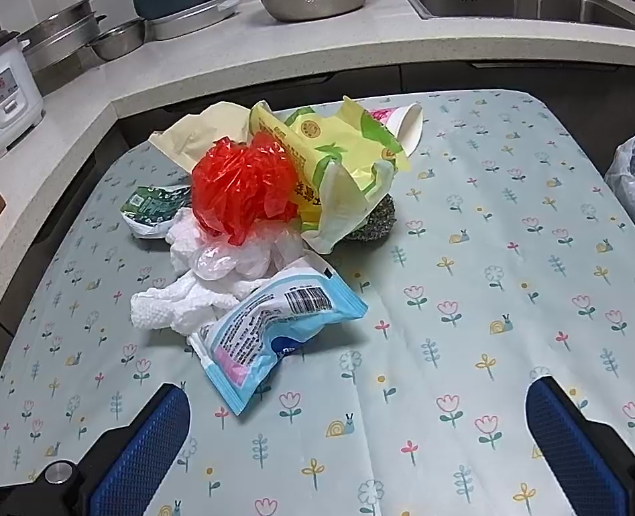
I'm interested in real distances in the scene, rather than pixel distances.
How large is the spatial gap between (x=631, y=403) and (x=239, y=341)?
276 millimetres

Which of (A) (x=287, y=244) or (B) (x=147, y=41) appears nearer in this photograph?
(A) (x=287, y=244)

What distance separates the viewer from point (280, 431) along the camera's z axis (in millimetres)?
266

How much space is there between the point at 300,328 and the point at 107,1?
1.249m

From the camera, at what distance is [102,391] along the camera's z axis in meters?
0.314

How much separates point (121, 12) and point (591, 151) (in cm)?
130.9

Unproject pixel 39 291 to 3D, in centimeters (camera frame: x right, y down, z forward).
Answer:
(-35.4, 4.0, 43.7)

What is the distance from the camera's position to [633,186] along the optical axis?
34.3cm

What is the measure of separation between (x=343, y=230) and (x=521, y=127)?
0.328 metres

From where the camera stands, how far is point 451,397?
255 mm

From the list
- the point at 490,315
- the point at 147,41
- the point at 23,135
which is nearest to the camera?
the point at 490,315

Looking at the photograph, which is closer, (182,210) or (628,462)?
(628,462)

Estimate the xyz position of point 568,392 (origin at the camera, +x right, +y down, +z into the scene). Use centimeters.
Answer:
(17.0, 9.3, 23.3)

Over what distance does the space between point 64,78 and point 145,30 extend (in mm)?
257

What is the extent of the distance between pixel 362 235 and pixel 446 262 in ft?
0.244

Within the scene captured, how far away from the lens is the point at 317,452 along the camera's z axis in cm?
24.9

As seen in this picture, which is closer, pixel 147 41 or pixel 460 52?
pixel 460 52

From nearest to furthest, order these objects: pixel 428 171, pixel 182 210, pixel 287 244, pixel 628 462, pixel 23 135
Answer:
pixel 628 462 < pixel 287 244 < pixel 182 210 < pixel 428 171 < pixel 23 135

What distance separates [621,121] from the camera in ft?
2.019

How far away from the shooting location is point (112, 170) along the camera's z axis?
1.977 feet

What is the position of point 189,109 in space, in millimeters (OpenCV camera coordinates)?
(-223, -253, 653)

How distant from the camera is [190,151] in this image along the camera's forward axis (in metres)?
0.429

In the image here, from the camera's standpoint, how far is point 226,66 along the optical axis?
601 mm
